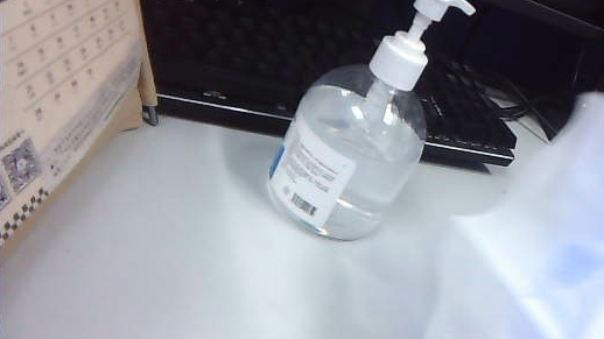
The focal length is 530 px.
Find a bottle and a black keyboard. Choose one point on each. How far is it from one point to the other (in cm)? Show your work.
Bottle: at (353, 142), depth ≈ 30.8 cm
Black keyboard: at (237, 62), depth ≈ 39.4 cm
Gap in the image plane ≈ 11.3 cm
Depth gap = 39.4 - 30.8 = 8.6 cm
Straight-line distance = sqrt(gap in the image plane^2 + depth gap^2) = sqrt(11.3^2 + 8.6^2) = 14.2 cm
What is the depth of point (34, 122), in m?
0.231
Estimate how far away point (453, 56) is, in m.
0.707
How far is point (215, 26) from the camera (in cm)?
41.2
